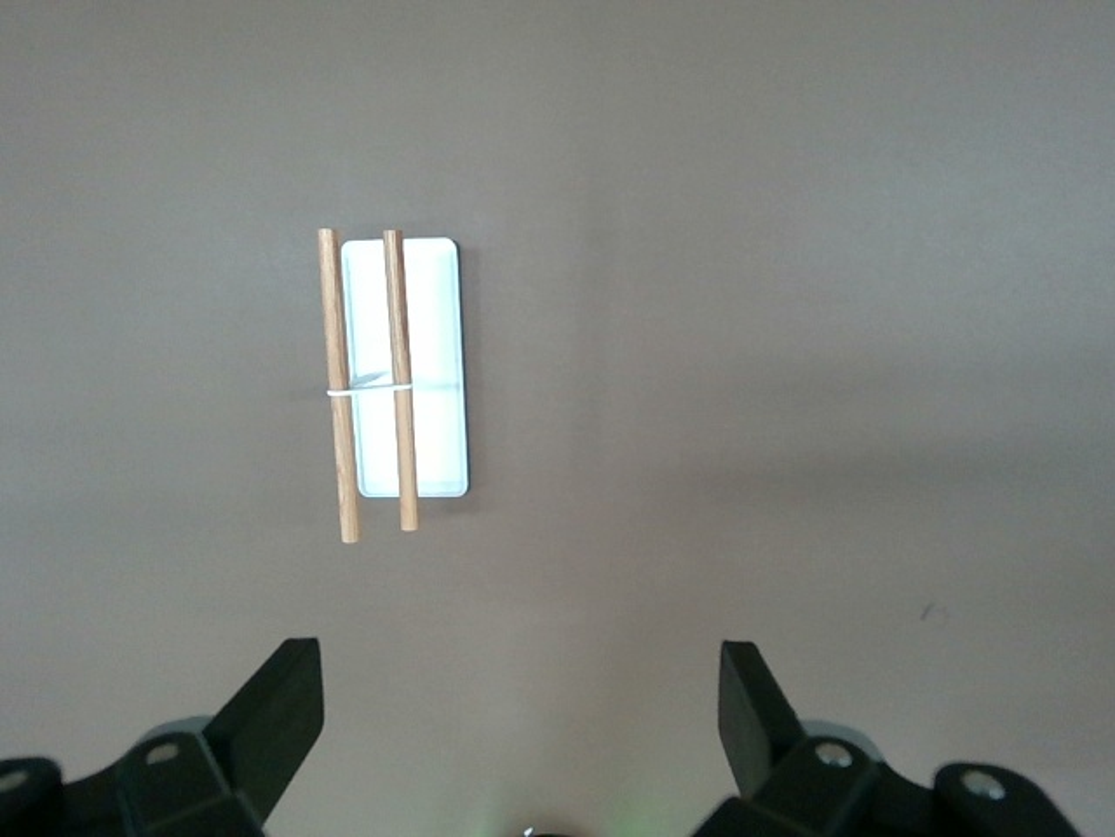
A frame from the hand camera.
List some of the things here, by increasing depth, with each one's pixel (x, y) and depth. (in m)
wooden stick: [330, 264]; 0.513 m
wooden stick: [392, 239]; 0.515 m
white rectangular tray: [432, 281]; 0.613 m

